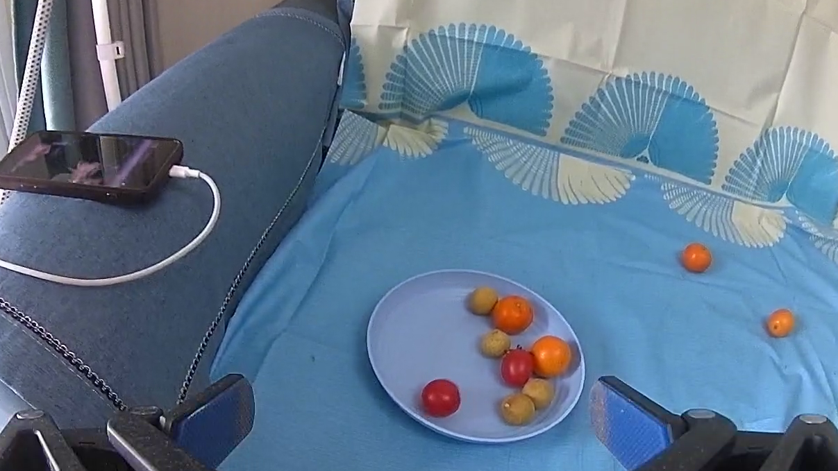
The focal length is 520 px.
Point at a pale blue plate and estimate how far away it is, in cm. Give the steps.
Location: (422, 331)
Edge pixels: (367, 344), (583, 368)
Size in pixels = sqrt((583 - 367)**2 + (368 - 344)**2) = 217 px
True size ~ 19.3 cm
Distance from the camera = focal length * true size / size in pixels = 520 * 19.3 / 217 = 46.2 cm
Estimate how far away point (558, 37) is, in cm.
67.8
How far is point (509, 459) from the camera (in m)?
0.383
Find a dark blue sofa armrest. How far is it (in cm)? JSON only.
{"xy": [248, 106], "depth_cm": 48.2}
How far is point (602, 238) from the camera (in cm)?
62.5
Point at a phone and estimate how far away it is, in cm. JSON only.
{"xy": [82, 166], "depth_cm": 31.8}
